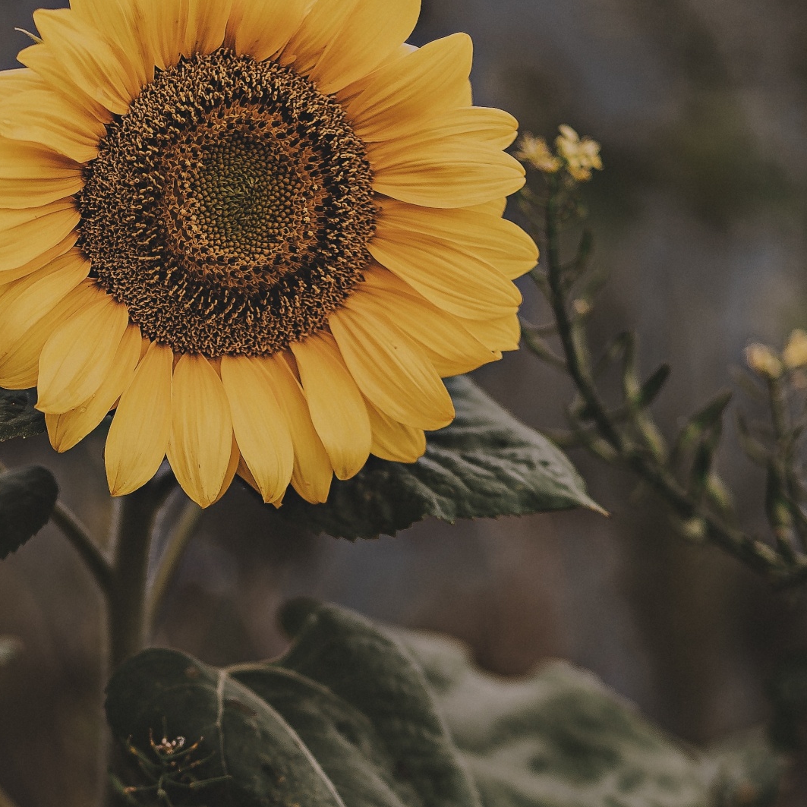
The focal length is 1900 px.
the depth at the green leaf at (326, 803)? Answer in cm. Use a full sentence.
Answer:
The range from the camera to the green leaf at (326, 803) is 47.6 centimeters.
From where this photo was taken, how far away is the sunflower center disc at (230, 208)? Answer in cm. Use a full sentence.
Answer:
The camera sees the sunflower center disc at (230, 208) at a depth of 47.6 centimeters.
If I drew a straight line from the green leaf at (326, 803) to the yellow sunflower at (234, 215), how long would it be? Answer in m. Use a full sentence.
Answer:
Between the green leaf at (326, 803) and the yellow sunflower at (234, 215), the distance is 0.149 meters.
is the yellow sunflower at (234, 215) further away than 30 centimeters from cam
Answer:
Yes
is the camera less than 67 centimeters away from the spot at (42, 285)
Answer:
Yes
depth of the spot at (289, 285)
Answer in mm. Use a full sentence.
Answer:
In this image, the depth of the spot at (289, 285) is roughly 477 millimeters.
